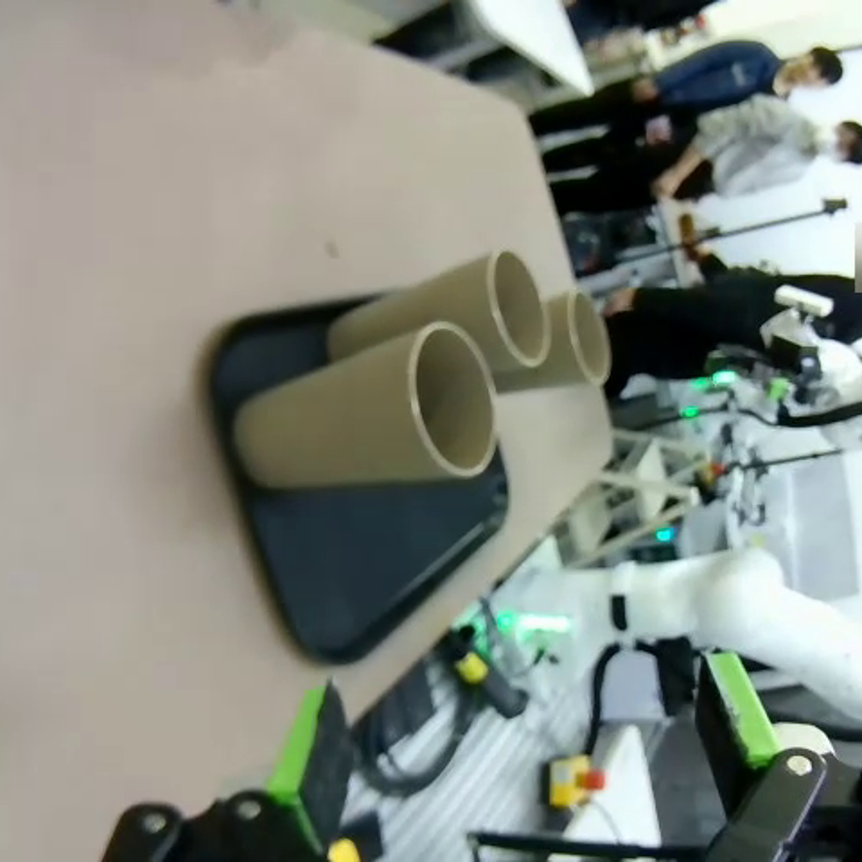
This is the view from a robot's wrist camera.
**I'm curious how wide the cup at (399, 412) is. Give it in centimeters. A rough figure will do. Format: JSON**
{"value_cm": 8}

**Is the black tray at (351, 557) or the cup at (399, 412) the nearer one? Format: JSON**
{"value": "cup"}

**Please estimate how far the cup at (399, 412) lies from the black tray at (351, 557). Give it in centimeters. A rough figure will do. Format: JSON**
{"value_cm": 20}

